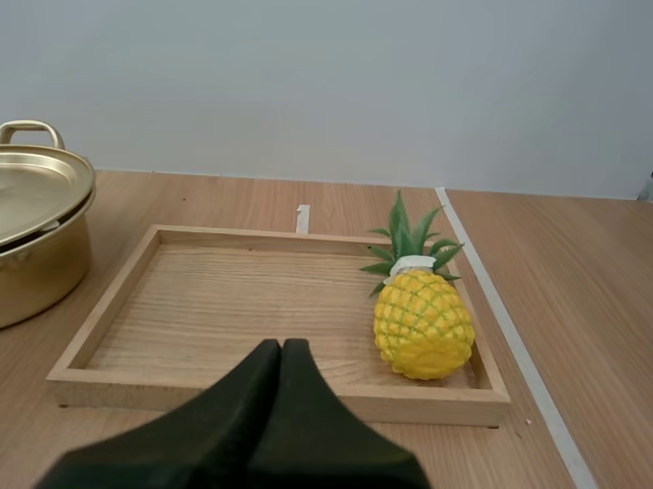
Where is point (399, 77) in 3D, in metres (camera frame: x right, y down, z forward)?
(0.074, -0.180, 0.415)

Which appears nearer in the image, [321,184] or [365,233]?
[365,233]

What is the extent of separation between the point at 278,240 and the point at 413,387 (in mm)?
174

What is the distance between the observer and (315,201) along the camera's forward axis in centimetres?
44.5

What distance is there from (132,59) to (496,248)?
41.8 centimetres

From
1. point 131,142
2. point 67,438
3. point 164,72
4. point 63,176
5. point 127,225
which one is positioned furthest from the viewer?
point 131,142

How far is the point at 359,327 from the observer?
0.284 m

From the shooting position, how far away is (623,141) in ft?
1.496

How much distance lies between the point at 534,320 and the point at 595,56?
0.293 meters

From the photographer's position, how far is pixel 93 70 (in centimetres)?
41.0

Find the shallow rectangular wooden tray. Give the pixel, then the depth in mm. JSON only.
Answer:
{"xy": [254, 295], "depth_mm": 303}

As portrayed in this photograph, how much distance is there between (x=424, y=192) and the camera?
0.479m

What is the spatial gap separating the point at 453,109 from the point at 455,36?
0.241ft

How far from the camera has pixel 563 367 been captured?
27.6 centimetres

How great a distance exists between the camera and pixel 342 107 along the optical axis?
0.433 m

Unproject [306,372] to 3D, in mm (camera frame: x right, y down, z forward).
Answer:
(-5, 30, 94)

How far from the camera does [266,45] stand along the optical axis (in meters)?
0.397
